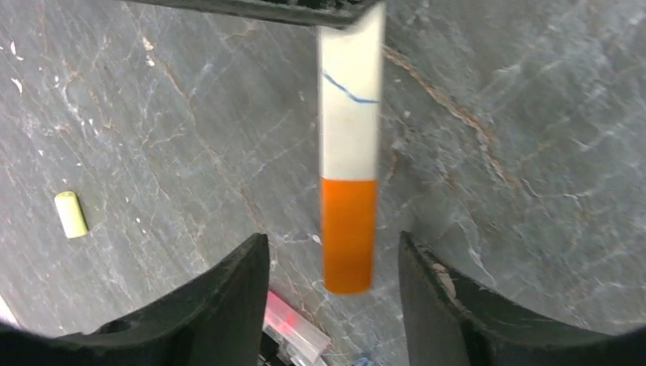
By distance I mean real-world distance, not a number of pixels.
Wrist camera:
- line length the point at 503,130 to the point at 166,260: 8.2 inches
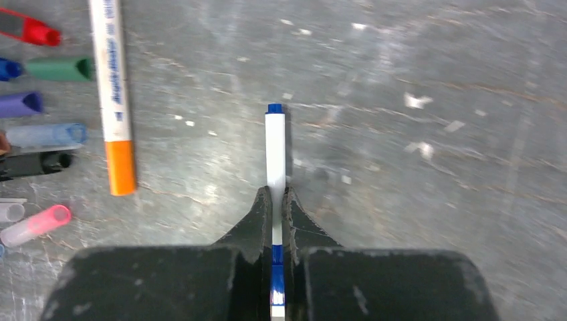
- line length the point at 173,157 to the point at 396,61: 5.0 inches
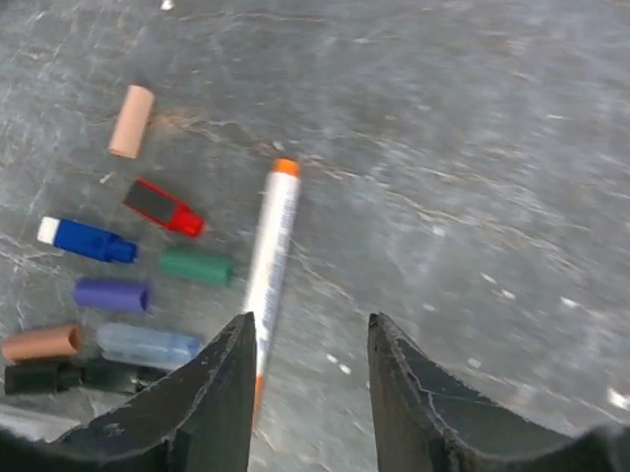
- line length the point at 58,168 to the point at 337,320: 5.6 inches
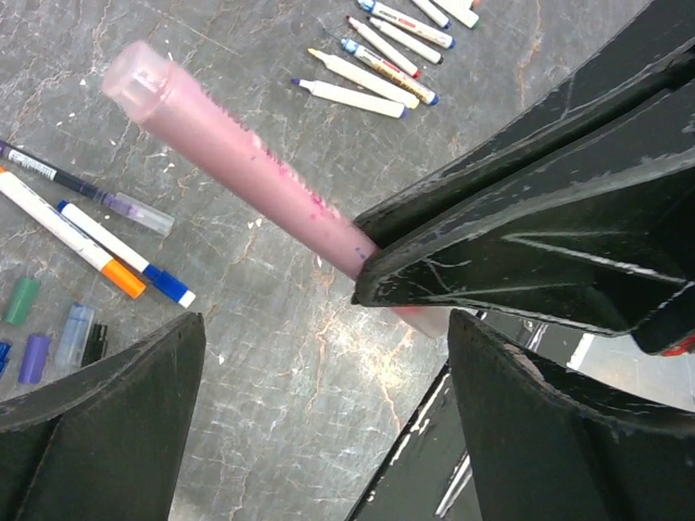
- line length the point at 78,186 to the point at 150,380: 10.6 inches
